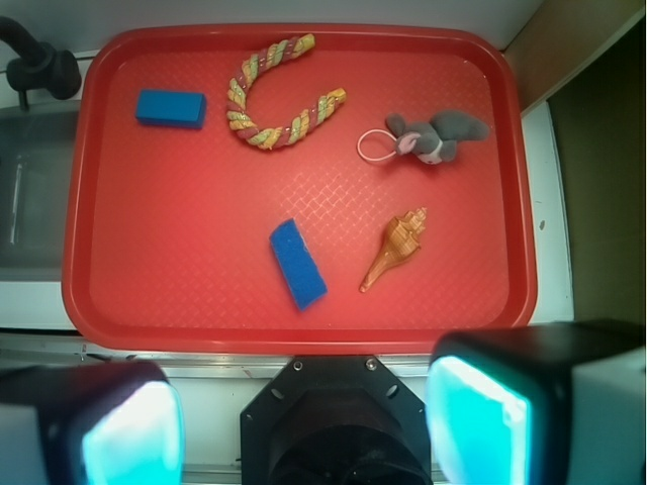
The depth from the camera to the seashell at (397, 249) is 27 cm.
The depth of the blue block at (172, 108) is 29 cm.
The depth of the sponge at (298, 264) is 27 cm.
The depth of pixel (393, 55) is 31 cm.
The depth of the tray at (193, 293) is 28 cm.
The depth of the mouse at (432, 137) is 26 cm.
